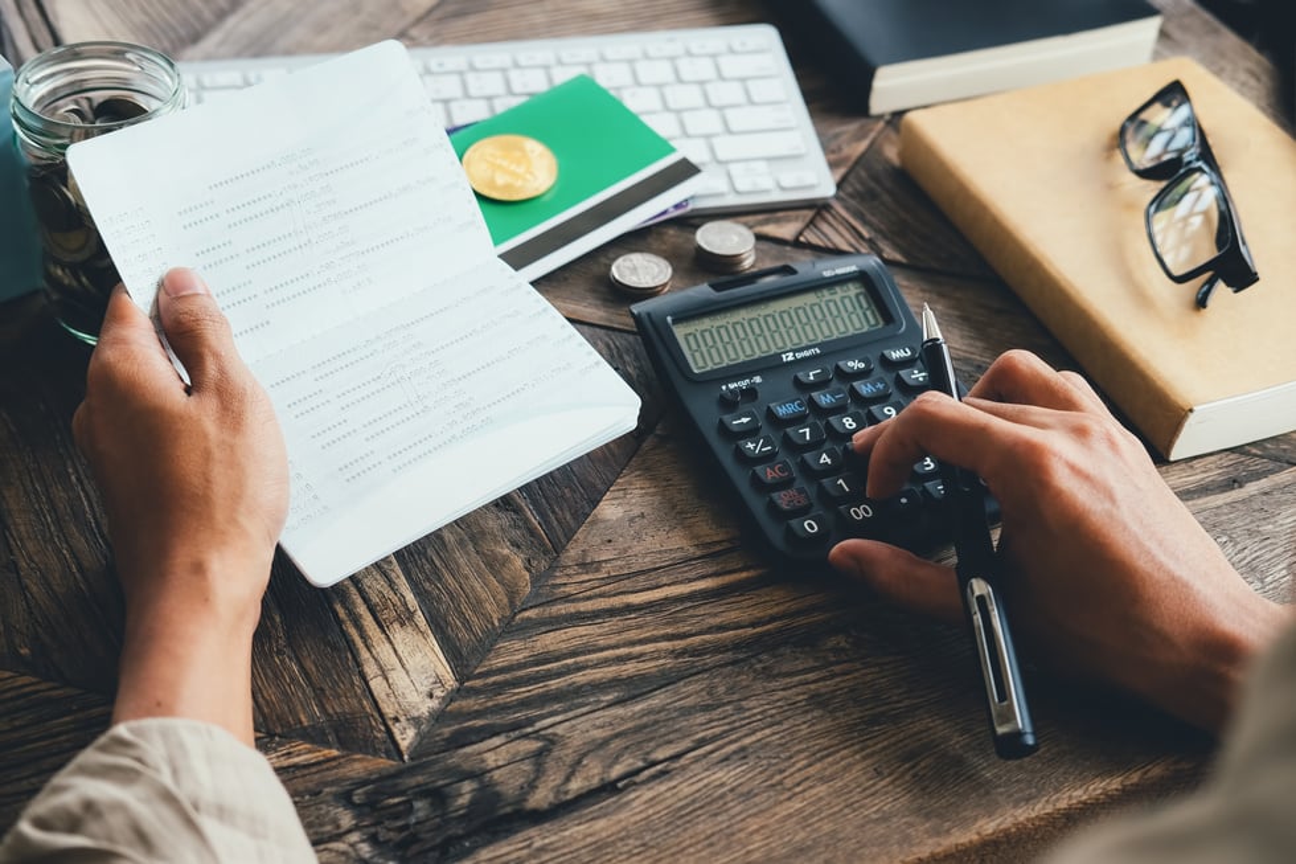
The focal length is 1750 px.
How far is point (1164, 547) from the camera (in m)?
0.538
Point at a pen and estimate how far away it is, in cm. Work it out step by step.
Location: (981, 577)
Endpoints: (926, 307), (1017, 756)
Size in pixels = √((1017 − 926)² + (756 − 307)²) = 458 px
True size ≈ 13.9 cm
Distance = focal length × true size / size in pixels = 1750 × 13.9 / 458 = 53.1 cm
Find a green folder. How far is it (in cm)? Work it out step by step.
Location: (587, 176)
Endpoints: (487, 218), (664, 139)
Size in pixels = √((664 − 487)² + (218 − 139)²) = 194 px
True size ≈ 7.4 cm
Distance = focal length × true size / size in pixels = 1750 × 7.4 / 194 = 66.8 cm
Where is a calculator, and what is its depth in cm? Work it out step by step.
Location: (800, 396)
Endpoints: (726, 279), (906, 547)
Size in pixels = √((906 − 726)² + (547 − 279)²) = 323 px
True size ≈ 11.0 cm
Distance = focal length × true size / size in pixels = 1750 × 11.0 / 323 = 59.6 cm
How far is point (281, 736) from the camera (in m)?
0.516
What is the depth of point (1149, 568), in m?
0.530
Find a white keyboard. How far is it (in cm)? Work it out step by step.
Location: (649, 77)
Endpoints: (184, 61), (813, 130)
Size in pixels = √((813 − 184)² + (130 − 61)²) = 633 px
True size ≈ 26.3 cm
Distance = focal length × true size / size in pixels = 1750 × 26.3 / 633 = 72.7 cm
